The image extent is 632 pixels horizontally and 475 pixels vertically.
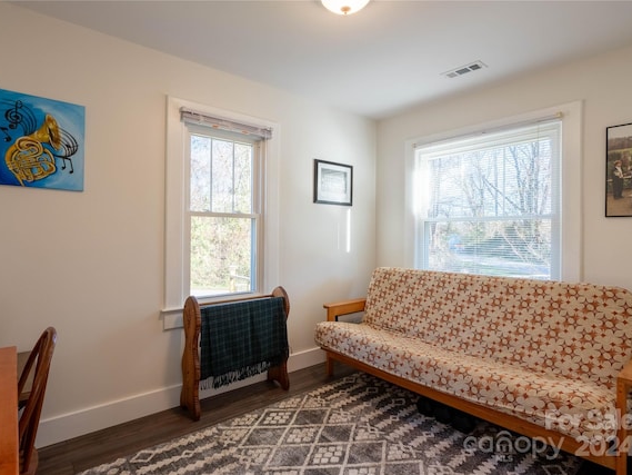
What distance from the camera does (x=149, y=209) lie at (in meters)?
2.41

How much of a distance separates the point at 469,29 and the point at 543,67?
90 cm

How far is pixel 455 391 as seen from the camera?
2.11 metres

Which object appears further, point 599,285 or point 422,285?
point 422,285

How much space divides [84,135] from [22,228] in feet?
2.13

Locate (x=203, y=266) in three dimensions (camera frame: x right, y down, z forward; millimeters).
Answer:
(-866, 222, 2728)

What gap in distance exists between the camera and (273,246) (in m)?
3.06

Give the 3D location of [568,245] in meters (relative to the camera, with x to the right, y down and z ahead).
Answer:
(1.81, 0.06, 2.63)

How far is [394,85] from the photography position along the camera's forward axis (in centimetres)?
299

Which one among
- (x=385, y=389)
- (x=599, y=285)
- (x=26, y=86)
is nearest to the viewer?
(x=26, y=86)

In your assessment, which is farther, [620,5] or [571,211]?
[571,211]

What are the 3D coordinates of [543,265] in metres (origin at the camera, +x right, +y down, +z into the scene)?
(1.74, 0.21, 2.79)

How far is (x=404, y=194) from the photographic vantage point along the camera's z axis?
368cm

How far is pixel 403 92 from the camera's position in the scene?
3.15 m

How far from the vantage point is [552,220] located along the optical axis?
108 inches

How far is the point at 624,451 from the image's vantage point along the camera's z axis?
1656 millimetres

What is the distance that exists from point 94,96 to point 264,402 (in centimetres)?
236

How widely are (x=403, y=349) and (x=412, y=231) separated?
1.46m

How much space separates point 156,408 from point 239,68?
2527 mm

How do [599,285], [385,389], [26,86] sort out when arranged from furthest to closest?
[385,389]
[599,285]
[26,86]

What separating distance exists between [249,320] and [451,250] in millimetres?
1961

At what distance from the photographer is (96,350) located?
86.4 inches

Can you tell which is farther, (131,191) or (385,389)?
(385,389)
